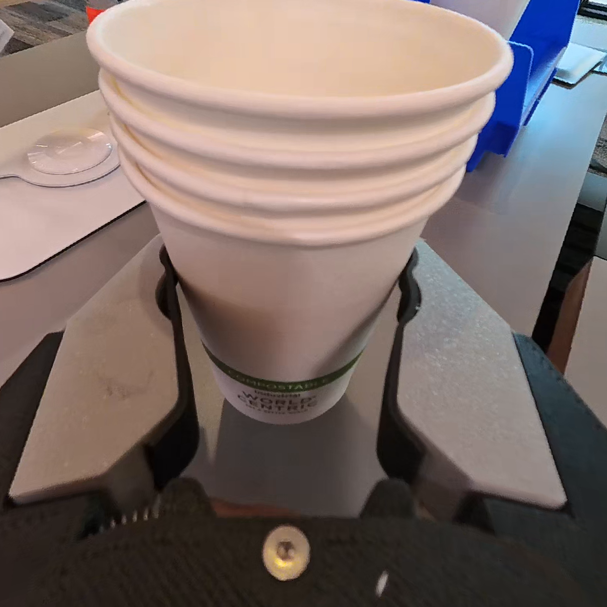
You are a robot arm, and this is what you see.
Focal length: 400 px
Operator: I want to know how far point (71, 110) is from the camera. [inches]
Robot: 13.6 inches
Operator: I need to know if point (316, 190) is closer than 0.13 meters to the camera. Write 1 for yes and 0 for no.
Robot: 1
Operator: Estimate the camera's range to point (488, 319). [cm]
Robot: 9.5 centimeters
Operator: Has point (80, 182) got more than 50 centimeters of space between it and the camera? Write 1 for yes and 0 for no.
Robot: 0
